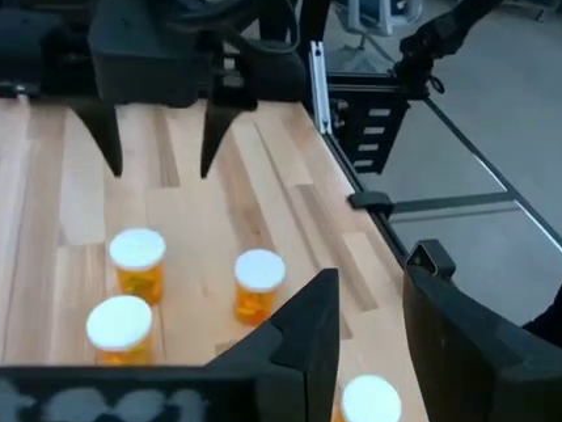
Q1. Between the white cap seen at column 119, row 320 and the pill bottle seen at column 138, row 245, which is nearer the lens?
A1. That's the white cap.

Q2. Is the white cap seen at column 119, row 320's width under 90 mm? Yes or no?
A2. Yes

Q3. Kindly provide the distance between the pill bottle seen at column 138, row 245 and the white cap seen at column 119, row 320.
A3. The distance is about 77 mm.

